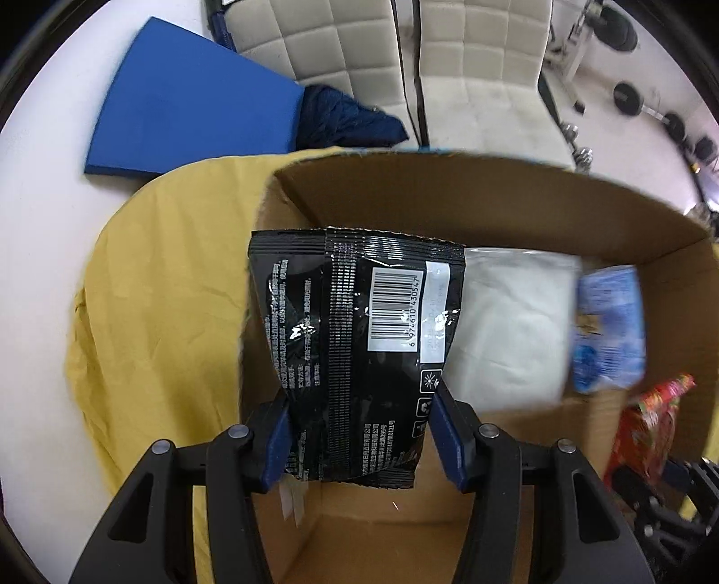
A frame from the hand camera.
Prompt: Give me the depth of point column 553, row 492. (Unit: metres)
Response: around 0.049 m

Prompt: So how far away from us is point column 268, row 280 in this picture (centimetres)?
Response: around 8.4 cm

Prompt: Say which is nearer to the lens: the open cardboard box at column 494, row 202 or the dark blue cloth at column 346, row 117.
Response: the open cardboard box

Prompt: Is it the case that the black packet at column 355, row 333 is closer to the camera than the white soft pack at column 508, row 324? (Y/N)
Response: Y

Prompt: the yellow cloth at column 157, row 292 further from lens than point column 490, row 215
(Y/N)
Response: Y

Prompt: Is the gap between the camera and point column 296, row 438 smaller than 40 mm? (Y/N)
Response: N

